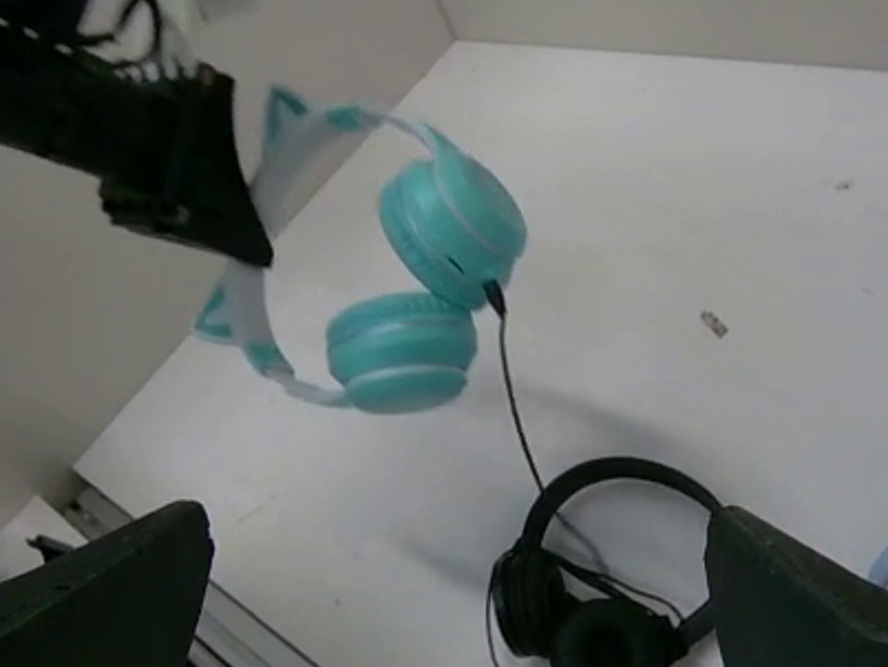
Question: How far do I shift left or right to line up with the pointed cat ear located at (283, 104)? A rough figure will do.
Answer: 121mm to the left

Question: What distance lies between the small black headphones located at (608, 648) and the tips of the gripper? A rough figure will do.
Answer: 398mm

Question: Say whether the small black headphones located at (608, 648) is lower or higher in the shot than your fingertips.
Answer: lower

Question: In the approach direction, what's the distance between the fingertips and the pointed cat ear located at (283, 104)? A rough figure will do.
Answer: 396mm

